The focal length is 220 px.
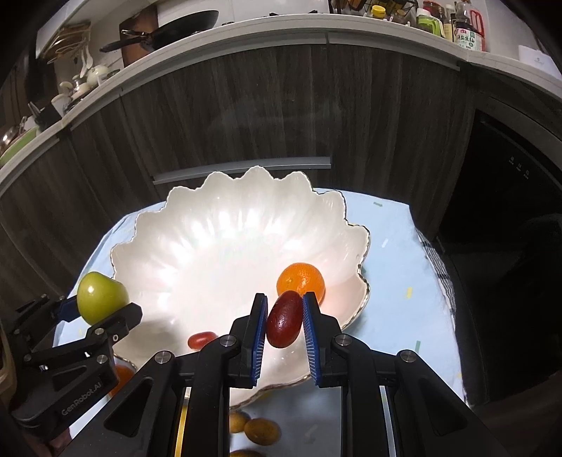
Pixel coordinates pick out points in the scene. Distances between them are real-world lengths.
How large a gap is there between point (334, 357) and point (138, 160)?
0.77 meters

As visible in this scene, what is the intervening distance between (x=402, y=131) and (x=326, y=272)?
0.47 metres

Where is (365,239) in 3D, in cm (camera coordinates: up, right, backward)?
(0.3, 7.0, -17.8)

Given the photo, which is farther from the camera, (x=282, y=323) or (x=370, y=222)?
(x=370, y=222)

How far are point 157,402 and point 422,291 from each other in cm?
23.9

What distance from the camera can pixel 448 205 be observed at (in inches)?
20.97

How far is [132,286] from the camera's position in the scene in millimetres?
206

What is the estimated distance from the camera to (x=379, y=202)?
0.973ft

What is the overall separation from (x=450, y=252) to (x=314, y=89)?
61.3 centimetres

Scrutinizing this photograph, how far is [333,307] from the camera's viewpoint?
174mm

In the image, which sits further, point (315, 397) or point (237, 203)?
point (237, 203)

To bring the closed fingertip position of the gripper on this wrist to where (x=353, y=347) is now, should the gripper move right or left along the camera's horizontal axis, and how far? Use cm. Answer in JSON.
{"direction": "right", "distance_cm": 2.4}

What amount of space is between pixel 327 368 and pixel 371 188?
2.017 feet

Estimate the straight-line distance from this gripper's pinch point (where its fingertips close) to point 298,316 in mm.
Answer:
18

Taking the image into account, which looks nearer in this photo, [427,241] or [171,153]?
[427,241]

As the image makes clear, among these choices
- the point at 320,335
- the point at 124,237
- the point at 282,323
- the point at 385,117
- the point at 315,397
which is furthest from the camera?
the point at 385,117

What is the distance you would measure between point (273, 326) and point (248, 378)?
0.05 m

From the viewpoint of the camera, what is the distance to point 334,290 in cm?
18.8

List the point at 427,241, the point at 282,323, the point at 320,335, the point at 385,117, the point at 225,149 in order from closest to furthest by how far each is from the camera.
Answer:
the point at 320,335
the point at 282,323
the point at 427,241
the point at 385,117
the point at 225,149

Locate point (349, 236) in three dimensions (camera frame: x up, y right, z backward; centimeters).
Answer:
(0.6, 6.2, -20.0)

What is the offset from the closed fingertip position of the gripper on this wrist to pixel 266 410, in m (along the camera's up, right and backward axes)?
(-0.105, -0.016, -0.014)

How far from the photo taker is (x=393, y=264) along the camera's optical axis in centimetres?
22.6

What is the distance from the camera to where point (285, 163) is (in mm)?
560

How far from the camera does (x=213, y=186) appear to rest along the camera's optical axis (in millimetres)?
287

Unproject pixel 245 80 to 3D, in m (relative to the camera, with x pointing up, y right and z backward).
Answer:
(0.380, -0.090, -0.396)

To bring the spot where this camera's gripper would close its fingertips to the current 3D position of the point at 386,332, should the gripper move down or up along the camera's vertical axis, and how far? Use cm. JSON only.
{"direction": "down", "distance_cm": 4.8}

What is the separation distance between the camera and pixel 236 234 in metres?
0.29
